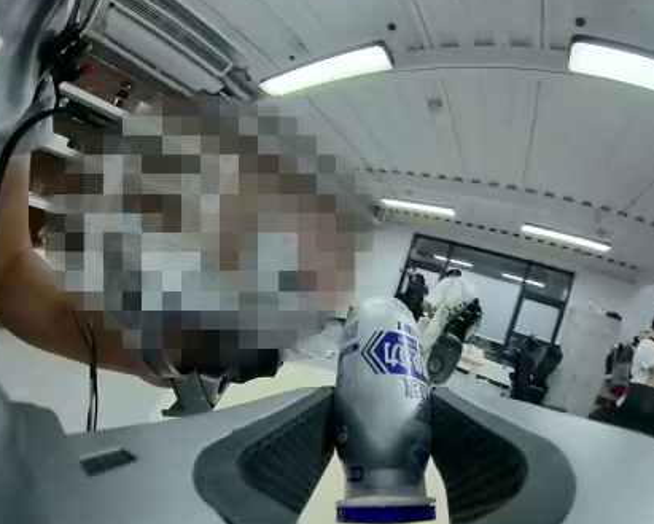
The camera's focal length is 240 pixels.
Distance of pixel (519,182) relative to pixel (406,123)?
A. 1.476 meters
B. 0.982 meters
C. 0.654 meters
A
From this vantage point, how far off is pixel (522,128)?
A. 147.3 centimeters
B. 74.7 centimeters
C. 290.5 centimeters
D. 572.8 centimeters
A
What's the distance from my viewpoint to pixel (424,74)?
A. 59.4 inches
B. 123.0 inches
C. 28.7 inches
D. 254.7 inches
A
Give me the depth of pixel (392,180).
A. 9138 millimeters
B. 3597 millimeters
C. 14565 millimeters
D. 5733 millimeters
B
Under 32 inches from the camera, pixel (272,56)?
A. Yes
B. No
B
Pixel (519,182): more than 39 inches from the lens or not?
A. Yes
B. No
A
